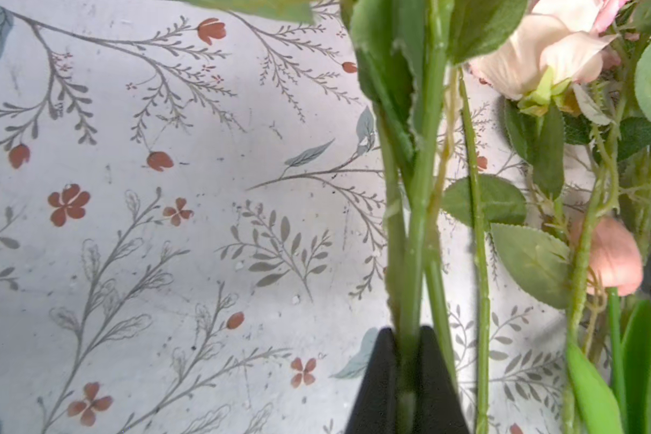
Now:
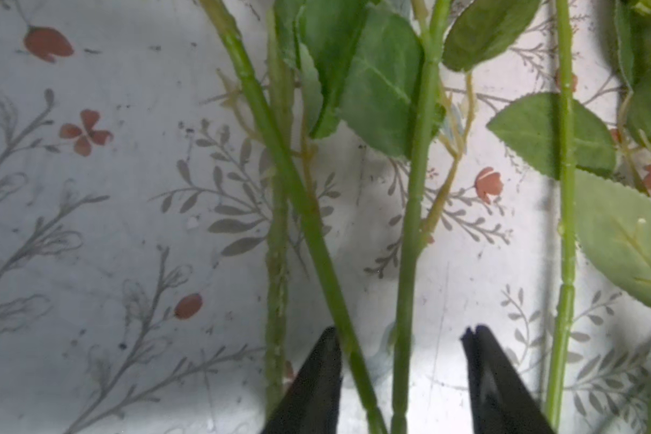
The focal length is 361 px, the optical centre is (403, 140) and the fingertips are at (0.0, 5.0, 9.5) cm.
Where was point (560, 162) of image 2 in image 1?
[474, 217]
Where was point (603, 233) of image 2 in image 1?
[518, 262]
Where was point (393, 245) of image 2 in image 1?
[367, 276]
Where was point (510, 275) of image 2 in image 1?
[450, 295]
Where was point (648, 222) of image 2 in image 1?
[542, 247]
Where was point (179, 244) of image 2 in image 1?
[231, 279]
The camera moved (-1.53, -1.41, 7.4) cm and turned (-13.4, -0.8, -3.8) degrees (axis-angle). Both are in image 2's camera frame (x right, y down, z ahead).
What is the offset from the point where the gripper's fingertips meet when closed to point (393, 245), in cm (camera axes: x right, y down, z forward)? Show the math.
Same point in image 1: (367, 276)
Lens distortion: small, but non-square pixels can throw off triangulation
Depth ~ 12.4 cm
Right of the camera ~ -0.4 cm
Down from the camera ~ 3.4 cm
Offset = (right, down, depth) - fingertips = (-0.4, 3.4, 12.4) - (0.0, 5.0, 9.5) = (-0.4, -1.6, 2.9) cm
Between the fingers? no
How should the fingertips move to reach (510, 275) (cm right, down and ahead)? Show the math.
Same point in image 1: (450, 295)
Lens distortion: small
Corrected for the turn = (450, 295) rotated by (13.4, 0.8, 3.8) degrees = (445, 205)
Disparity in y = 205 - 275 = -70 px
Pixels from centre = 205 - 140 = 65 px
Depth = (focal length * move down - pixels from centre * move ahead) / disparity = (361 * (-1.41) - 65 * 7.4) / (-70) = (-509.01 - 481) / (-70) = -990.01 / (-70) = 14.1 cm
Right of the camera ~ 4.2 cm
Down from the camera ~ 4.9 cm
Offset = (right, down, depth) - fingertips = (4.2, 4.9, 14.1) - (0.0, 5.0, 9.5) = (4.2, -0.1, 4.6) cm
Between the fingers? no
